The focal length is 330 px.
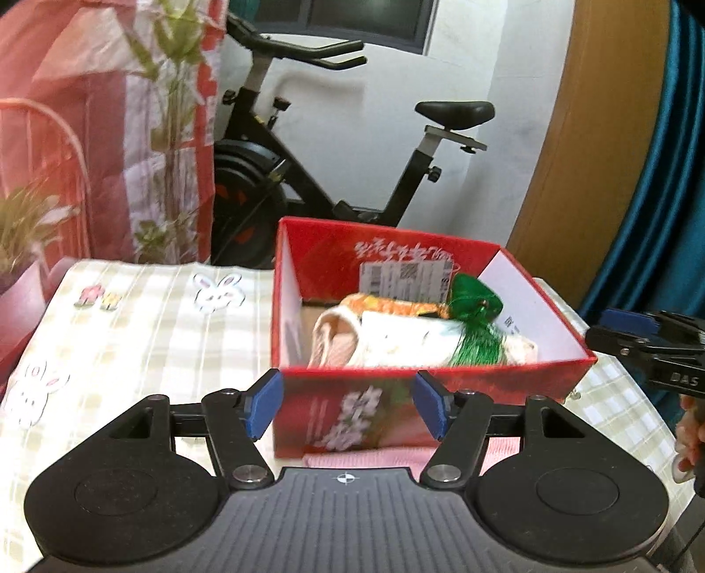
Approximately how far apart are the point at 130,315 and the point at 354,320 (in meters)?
0.316

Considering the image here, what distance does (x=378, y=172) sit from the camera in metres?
1.237

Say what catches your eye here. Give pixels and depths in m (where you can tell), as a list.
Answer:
- green tinsel ornament [478,309]: 0.364 m
- black exercise bike [302,180]: 1.008 m
- red cardboard box [441,247]: 0.415 m
- pink cloth [375,459]: 0.251 m
- orange plush [388,304]
- wooden door [586,154]: 0.573 m

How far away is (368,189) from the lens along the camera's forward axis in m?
1.281

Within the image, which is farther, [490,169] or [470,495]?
[490,169]

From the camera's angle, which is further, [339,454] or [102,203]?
[102,203]

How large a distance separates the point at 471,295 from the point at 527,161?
67.4 cm

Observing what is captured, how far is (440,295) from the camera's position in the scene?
1.503ft

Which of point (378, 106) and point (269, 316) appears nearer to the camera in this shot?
point (269, 316)

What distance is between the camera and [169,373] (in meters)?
0.312

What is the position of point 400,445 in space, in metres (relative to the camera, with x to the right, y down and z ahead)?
(0.047, 0.131, 0.272)

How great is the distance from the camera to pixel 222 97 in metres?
0.845

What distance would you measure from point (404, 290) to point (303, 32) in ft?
4.023

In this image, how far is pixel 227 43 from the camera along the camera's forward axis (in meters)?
0.816

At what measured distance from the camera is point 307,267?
406mm

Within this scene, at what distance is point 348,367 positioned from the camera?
0.202m

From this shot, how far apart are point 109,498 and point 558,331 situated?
0.385m

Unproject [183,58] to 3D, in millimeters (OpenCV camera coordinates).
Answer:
(-374, -550, 533)
